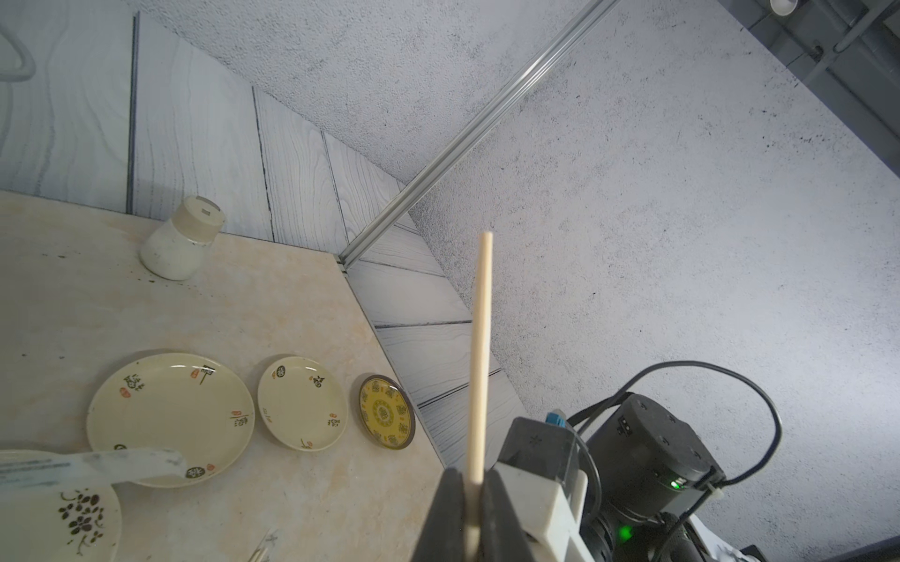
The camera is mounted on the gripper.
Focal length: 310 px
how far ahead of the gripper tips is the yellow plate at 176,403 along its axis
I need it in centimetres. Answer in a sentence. For the fingertips to be even with the yellow plate at 176,403, the arm must advance 21.2 cm.
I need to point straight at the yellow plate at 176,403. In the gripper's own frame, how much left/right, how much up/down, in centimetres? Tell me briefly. Go 33.1 cm to the left and 17.8 cm down.
